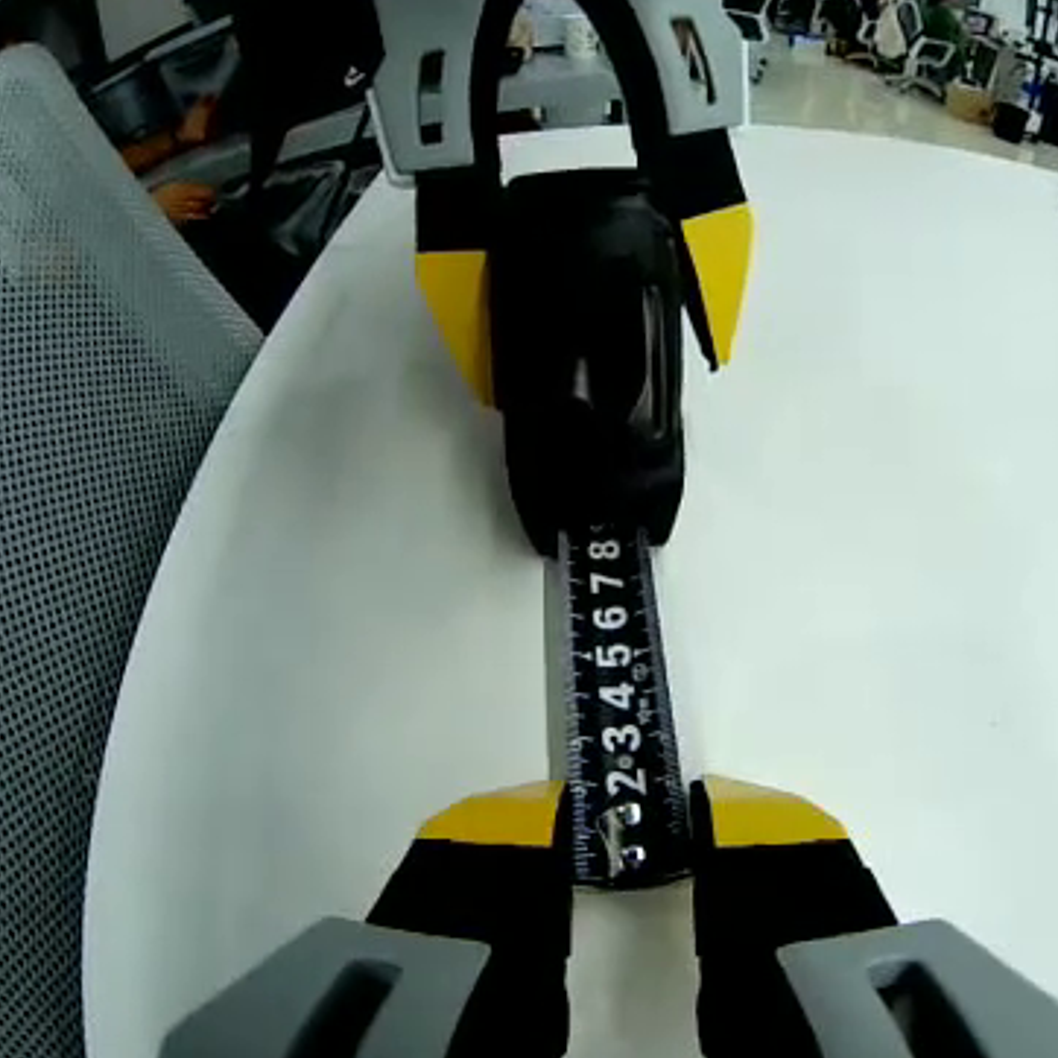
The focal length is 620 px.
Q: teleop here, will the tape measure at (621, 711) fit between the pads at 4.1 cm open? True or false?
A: true
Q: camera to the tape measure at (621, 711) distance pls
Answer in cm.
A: 12.7
